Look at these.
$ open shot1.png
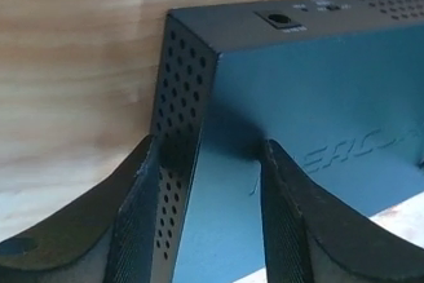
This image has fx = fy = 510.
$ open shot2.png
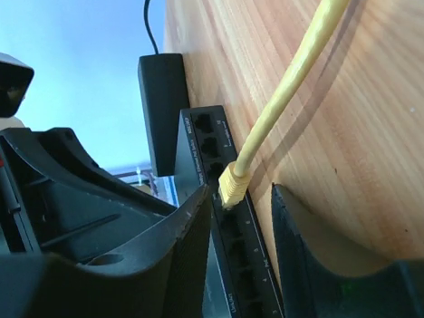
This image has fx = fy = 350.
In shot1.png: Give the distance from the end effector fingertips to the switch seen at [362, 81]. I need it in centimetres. 5.3cm
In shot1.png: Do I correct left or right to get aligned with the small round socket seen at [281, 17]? Right
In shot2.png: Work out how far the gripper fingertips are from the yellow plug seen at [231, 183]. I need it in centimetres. 1.1cm
